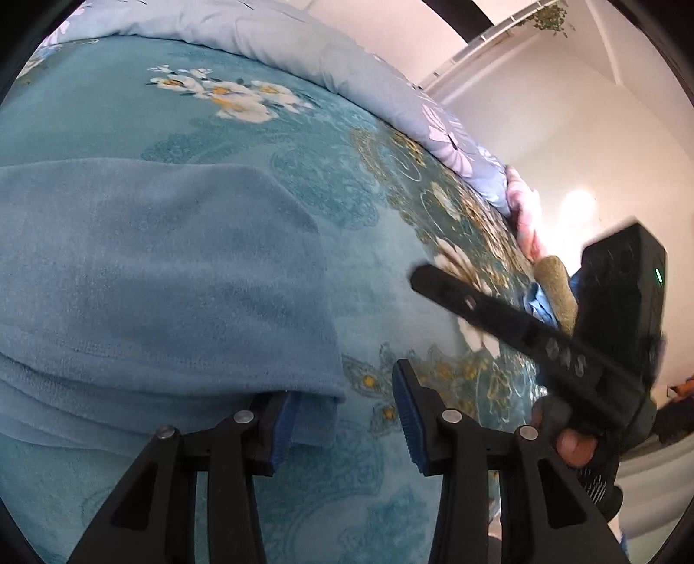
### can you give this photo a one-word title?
laundry

### How distant is the teal flowered bedspread @ (390, 269) from the point at (302, 459)? Round it. Answer in a sentence.
The Euclidean distance from the point at (302, 459) to the teal flowered bedspread @ (390, 269) measures 17 centimetres.

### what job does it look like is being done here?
it looks like a blue piece of fabric is being folded on a bed.

### Say the depth of the light blue folded garment @ (173, 269). Round it. Answer in a sentence.
The z-distance from the camera to the light blue folded garment @ (173, 269) is 8 centimetres.

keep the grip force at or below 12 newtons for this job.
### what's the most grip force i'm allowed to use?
you can use up to 12 newtons of grip force.

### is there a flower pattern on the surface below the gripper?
yes, the surface has a flower pattern on it.

### distance from the light blue folded garment @ (173, 269) to the point at (247, 412)? Round it. Answer in a sentence.
Measured in 3D, the distance from the light blue folded garment @ (173, 269) to the point at (247, 412) is 6 centimetres.

